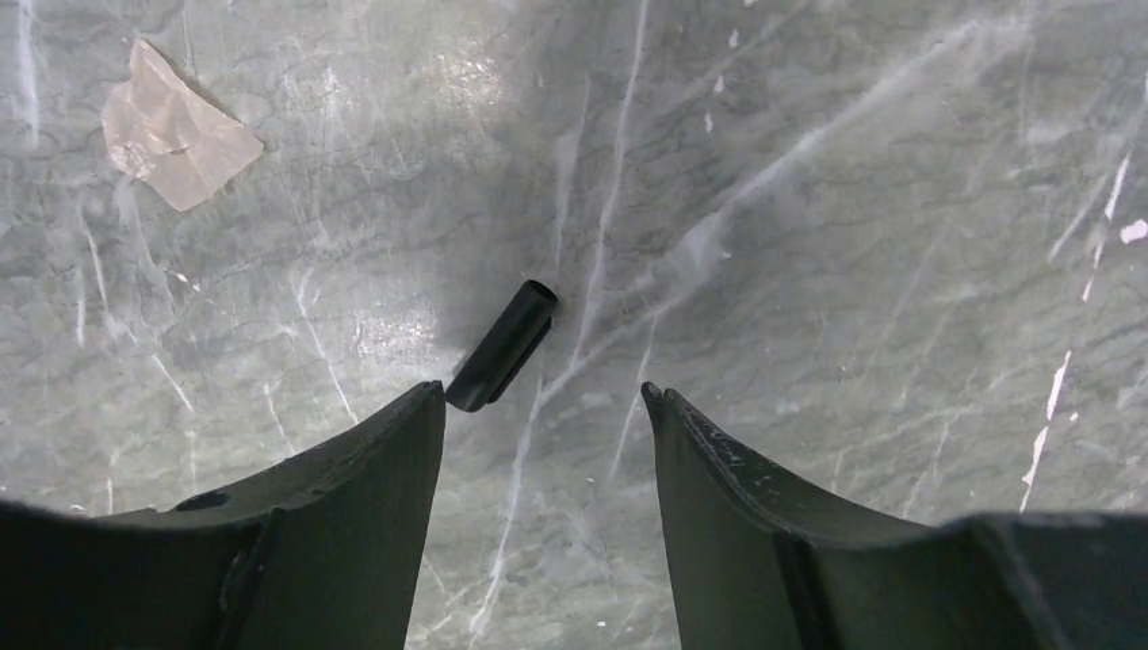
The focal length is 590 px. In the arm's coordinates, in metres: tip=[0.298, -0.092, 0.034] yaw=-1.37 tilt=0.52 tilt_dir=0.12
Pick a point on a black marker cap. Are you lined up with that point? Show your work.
Black marker cap: pixel (502, 345)
Going straight down, the gripper lands at: (548, 358)
Offset right in the image ≈ -0.013 m
Offset up in the image ≈ 0.007 m
Image right, in the arm's axes = (cos(yaw), sin(yaw)) = (cos(-1.37), sin(-1.37)) = (0.199, -0.980)
Image up, in the arm's axes = (-sin(yaw), cos(yaw)) = (0.980, 0.199)
Move = offset right × image right + offset up × image up = -0.013 × (0.199, -0.980) + 0.007 × (0.980, 0.199) = (0.004, 0.014) m
New position = tip + move = (0.298, -0.092) + (0.004, 0.014) = (0.302, -0.078) m
Length of the move = √(0.004² + 0.014²) = 0.015 m
Lined up (within 0.02 m)? 0.015 < 0.02, so yes
